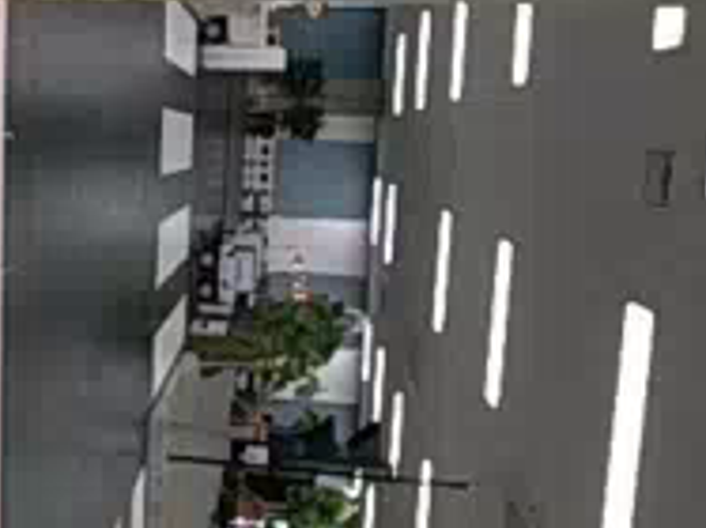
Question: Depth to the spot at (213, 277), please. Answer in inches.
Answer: about 372.4 in

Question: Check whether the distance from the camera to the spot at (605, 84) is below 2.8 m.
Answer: no

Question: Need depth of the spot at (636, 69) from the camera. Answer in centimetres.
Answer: about 428.6 cm

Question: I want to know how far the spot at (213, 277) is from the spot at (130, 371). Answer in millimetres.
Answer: about 3932 mm

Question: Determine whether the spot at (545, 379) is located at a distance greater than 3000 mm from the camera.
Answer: yes

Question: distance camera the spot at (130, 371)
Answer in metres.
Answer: about 5.575 m

